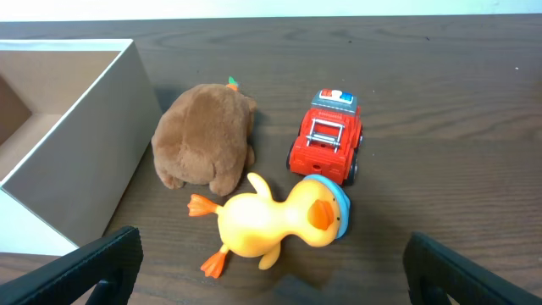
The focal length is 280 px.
**Would shifting the gripper to the left, as the camera sees it, shrink its sideways misalignment with the red toy car?
A) yes B) no**
B

**If we keep only the pixel columns to the right of the brown plush's center, is the blue cap at (343, 202)'s center kept?
A) yes B) no**
A

**If the image were flipped top-to-bottom, would the brown plush lie to the left or right of the blue cap at (343, 202)?
A) left B) right**
A

**If the gripper pulled the red toy car sideways toward itself, which way would the red toy car slide, left or right, from the camera's view?
A) left B) right**
A

